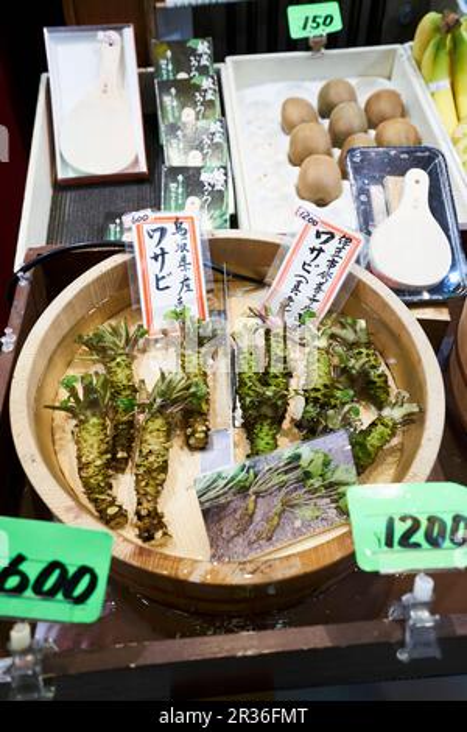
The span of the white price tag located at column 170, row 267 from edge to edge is 0.06 m.
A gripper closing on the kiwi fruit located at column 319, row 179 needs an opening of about 0.05 m.
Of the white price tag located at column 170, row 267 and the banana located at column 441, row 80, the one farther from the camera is the banana.
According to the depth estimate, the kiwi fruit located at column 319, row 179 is 1.31 m from the camera.
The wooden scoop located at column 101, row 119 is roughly 0.08 m across.
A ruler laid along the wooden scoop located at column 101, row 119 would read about 0.18 m.
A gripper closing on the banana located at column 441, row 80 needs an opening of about 0.03 m.
